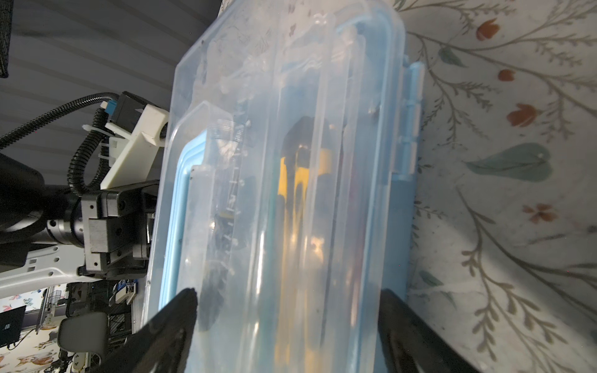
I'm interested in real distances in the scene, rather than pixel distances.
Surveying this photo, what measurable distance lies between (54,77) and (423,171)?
660mm

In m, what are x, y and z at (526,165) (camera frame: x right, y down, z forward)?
(0.128, -0.008, 0.111)

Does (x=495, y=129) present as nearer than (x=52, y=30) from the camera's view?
Yes

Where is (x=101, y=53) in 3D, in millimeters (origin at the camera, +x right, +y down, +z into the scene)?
(-386, -250, 434)

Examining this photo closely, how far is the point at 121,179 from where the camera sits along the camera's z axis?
0.197 metres

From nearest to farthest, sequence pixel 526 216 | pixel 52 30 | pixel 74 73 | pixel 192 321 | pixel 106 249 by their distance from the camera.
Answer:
pixel 192 321, pixel 526 216, pixel 106 249, pixel 52 30, pixel 74 73

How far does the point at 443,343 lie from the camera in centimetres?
6.3

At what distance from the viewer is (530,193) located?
10.9 cm

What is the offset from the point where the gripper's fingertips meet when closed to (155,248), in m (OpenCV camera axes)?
(-0.111, 0.002, 0.082)

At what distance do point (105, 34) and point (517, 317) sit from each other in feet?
2.205

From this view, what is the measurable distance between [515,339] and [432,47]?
172mm

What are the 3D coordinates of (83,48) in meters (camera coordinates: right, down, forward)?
(-0.409, -0.251, 0.418)

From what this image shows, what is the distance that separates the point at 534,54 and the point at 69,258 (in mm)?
446

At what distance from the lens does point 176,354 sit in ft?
0.263

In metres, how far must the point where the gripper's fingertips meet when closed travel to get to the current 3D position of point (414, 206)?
0.109

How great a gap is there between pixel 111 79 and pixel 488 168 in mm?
647

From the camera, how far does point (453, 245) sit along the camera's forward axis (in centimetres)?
13.0

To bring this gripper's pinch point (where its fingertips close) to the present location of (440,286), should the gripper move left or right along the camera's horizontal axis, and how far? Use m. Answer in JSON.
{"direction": "right", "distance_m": 0.098}

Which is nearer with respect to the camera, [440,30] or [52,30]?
[440,30]

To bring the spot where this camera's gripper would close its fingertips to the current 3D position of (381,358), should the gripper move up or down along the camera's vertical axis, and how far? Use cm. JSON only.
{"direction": "down", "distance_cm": 2.4}

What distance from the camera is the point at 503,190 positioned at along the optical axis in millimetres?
117

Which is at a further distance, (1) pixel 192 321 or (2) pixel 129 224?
(2) pixel 129 224

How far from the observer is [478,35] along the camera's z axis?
0.132 m

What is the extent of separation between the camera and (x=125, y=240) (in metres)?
0.187

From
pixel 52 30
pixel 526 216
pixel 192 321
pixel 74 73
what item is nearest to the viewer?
pixel 192 321

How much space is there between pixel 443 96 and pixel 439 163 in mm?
43

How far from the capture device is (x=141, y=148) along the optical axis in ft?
0.655
